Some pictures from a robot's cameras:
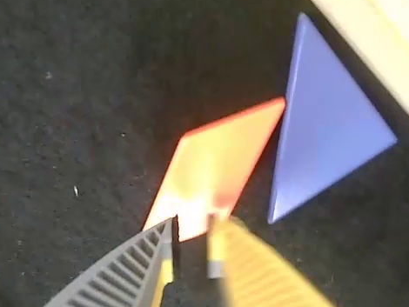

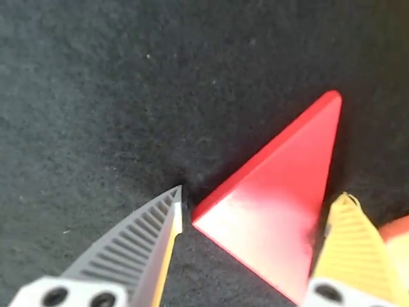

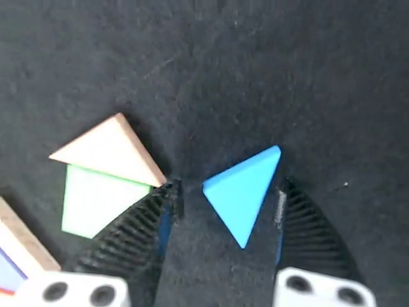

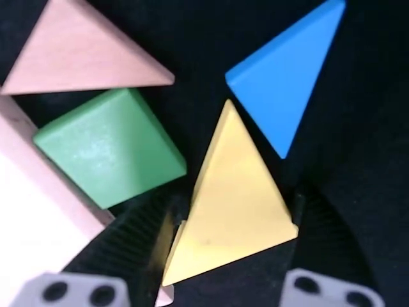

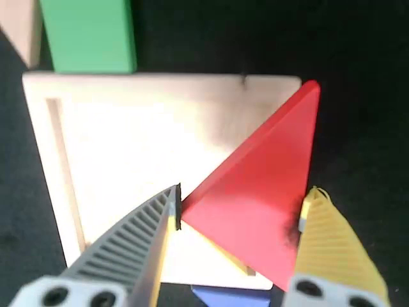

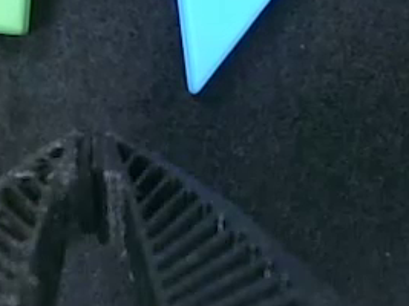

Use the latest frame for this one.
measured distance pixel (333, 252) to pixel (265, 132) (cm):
2.8
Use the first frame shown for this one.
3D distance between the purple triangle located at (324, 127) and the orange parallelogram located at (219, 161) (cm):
3.6
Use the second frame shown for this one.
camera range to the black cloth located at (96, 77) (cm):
9.6
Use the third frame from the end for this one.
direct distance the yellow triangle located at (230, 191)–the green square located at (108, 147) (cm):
4.6
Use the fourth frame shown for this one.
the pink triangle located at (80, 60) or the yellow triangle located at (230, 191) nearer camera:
pink triangle
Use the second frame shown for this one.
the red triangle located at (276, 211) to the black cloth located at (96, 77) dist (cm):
8.1
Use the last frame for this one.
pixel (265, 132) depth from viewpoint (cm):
14.5
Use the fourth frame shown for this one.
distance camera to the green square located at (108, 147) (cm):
8.8
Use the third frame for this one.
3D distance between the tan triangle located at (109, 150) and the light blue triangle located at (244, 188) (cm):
5.6
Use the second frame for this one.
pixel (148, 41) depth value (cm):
9.2
